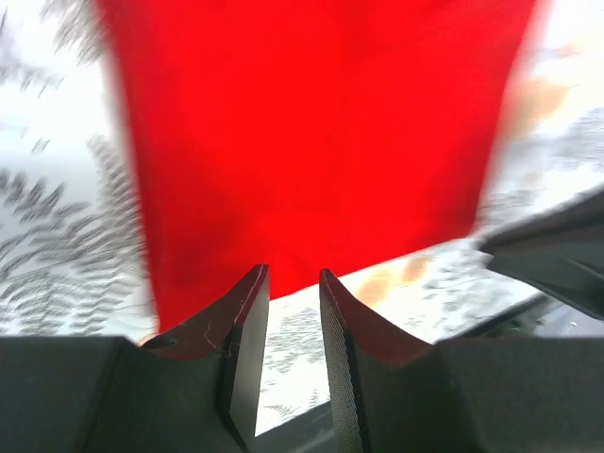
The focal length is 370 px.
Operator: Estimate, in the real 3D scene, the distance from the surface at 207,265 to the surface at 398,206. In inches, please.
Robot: 4.9 in
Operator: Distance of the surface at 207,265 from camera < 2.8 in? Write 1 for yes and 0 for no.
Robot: 0
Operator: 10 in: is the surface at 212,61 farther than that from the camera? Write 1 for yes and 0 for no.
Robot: 0
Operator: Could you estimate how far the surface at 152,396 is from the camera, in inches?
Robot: 1.6 in
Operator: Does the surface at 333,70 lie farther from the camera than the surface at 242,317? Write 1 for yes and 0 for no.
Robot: 1
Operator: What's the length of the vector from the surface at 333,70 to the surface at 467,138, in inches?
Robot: 4.8 in
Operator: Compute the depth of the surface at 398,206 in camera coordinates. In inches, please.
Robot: 9.0 in
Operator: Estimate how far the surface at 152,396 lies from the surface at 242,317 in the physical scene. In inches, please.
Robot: 1.9 in
